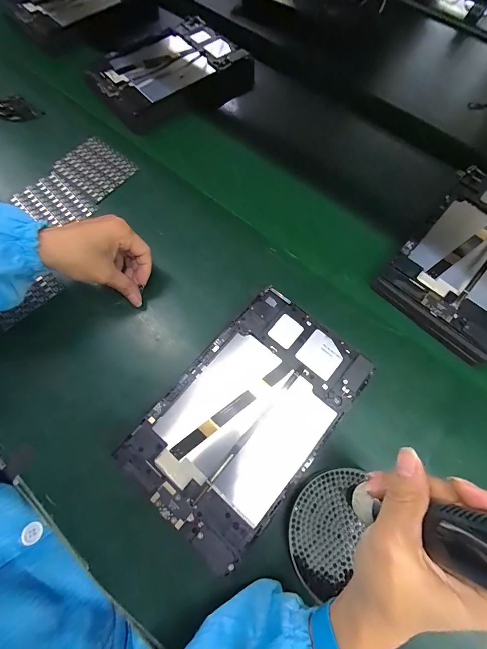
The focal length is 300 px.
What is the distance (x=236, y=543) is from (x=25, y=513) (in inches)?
8.34

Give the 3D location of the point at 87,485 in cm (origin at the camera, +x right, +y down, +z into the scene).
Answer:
(-16.0, 16.6, 30.8)

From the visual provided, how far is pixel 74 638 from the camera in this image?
262 millimetres

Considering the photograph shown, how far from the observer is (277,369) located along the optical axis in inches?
12.47

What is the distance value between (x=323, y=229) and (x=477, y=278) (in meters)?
0.19

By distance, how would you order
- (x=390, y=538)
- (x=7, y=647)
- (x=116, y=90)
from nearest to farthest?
(x=390, y=538) → (x=7, y=647) → (x=116, y=90)

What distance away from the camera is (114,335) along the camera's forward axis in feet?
1.18

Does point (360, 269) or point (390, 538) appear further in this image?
point (360, 269)

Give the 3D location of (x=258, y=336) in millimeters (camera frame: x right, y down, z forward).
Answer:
(16, 13, 329)

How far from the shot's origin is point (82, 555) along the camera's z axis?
0.28 m

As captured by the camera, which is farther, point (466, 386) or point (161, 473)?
point (466, 386)

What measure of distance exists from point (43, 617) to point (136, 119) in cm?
63.8

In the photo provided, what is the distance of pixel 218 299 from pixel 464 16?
0.85 metres

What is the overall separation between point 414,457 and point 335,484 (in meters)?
0.13

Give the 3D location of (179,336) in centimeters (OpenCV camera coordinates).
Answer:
(-7.8, 1.4, 36.3)

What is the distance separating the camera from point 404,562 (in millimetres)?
171

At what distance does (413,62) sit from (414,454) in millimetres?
873

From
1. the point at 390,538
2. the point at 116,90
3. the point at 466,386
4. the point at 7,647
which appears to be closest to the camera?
the point at 390,538

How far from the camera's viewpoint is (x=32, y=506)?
0.984ft

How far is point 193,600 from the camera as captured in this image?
279 millimetres

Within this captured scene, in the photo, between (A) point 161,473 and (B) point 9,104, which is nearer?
(A) point 161,473

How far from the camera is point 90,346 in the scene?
360 millimetres

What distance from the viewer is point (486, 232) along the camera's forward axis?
0.39m
